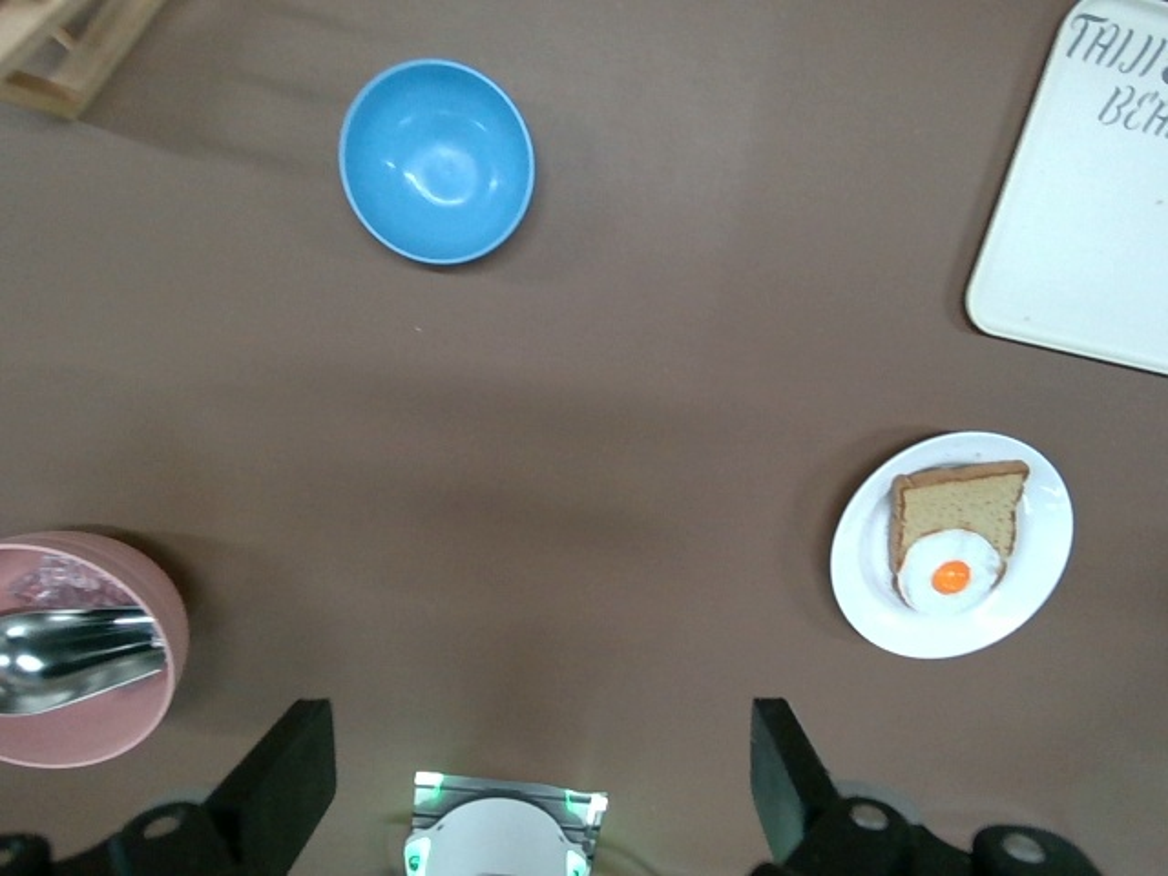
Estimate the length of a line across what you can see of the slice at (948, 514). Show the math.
True size ≈ 10.1 cm
Edges: (893, 514), (1016, 516)
Size in the image = √((1016 − 893)² + (516 − 514)²) = 123 px
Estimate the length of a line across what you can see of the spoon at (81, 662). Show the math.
True size ≈ 7.5 cm
Edges: (80, 610), (83, 698)
Size in the image = √((83 − 80)² + (698 − 610)²) = 88 px
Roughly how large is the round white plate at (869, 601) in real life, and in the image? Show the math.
True size ≈ 22.4 cm
Edges: (838, 602), (1064, 488)
Size in the image = √((1064 − 838)² + (602 − 488)²) = 253 px
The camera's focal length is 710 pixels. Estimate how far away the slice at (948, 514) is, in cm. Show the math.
Depth = focal length × true size ÷ size in the image = 710 × 10.1 ÷ 123 = 58.3 cm
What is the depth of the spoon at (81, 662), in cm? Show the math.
Depth = focal length × true size ÷ size in the image = 710 × 7.5 ÷ 88 = 60.5 cm
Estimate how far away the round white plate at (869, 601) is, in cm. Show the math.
Depth = focal length × true size ÷ size in the image = 710 × 22.4 ÷ 253 = 62.9 cm
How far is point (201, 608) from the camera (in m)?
0.64
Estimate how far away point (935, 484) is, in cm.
58.9
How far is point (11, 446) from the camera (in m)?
0.58
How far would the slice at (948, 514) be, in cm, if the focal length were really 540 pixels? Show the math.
Depth = focal length × true size ÷ size in the image = 540 × 10.1 ÷ 123 = 44.3 cm
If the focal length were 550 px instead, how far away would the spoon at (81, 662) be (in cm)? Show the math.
Depth = focal length × true size ÷ size in the image = 550 × 7.5 ÷ 88 = 46.9 cm
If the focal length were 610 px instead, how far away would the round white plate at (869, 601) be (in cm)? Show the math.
Depth = focal length × true size ÷ size in the image = 610 × 22.4 ÷ 253 = 54.0 cm
